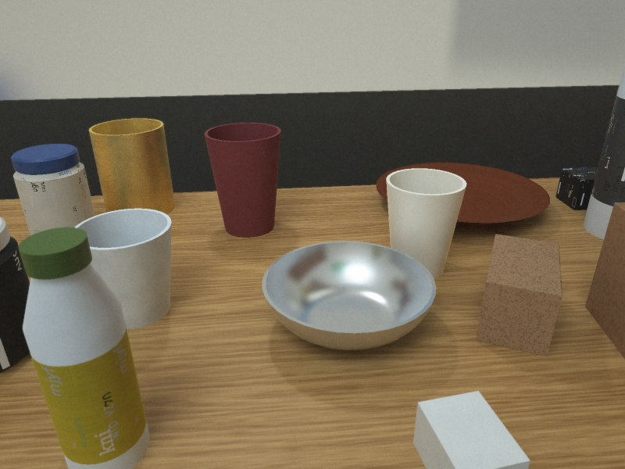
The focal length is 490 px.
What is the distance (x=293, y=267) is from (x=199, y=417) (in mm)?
159

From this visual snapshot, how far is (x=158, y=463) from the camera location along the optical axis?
29.0cm

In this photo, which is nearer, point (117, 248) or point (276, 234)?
point (117, 248)

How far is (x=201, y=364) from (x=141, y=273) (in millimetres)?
85

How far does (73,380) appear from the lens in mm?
246

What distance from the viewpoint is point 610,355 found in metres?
0.373

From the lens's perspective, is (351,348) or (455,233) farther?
(455,233)

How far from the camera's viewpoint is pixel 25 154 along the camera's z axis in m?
0.478

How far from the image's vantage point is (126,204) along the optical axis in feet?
1.927

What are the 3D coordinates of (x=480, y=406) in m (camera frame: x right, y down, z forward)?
(0.097, 0.099, 0.284)

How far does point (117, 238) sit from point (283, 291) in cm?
15.3

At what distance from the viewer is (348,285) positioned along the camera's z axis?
450 millimetres

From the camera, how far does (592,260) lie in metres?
0.504

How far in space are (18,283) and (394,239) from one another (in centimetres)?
31.4

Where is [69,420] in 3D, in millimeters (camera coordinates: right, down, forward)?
(-128, 98, 258)

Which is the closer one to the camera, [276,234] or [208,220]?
[276,234]

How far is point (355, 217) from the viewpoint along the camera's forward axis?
23.84 inches
